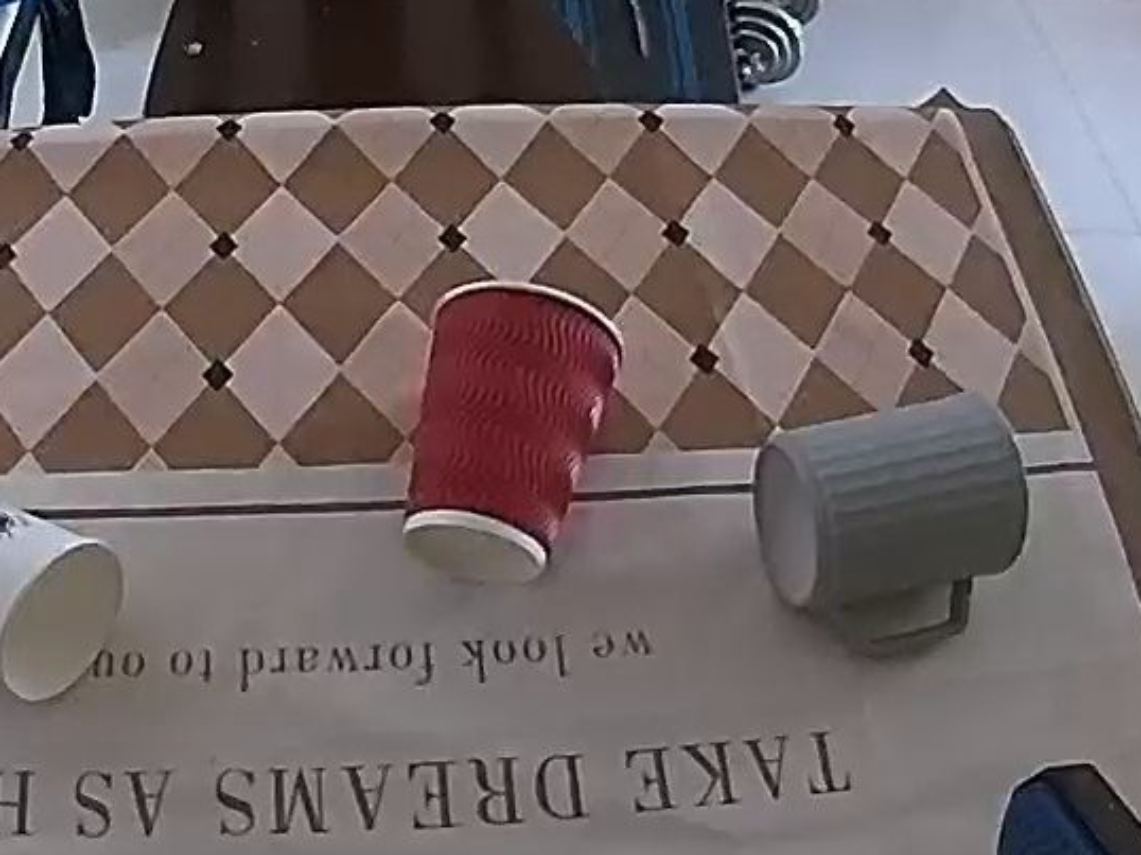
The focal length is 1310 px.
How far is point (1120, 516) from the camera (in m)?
0.630
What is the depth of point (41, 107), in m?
1.444
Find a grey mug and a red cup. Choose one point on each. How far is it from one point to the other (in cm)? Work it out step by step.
Grey mug: at (889, 516), depth ≈ 53.8 cm
Red cup: at (524, 363), depth ≈ 57.3 cm
Offset in the image plane ≈ 16.9 cm
Depth offset = 57.3 − 53.8 = 3.5 cm
Distance = √(offset in the image plane² + depth offset²) = √(16.9² + 3.5²) = 17.3 cm
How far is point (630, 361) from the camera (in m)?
0.673
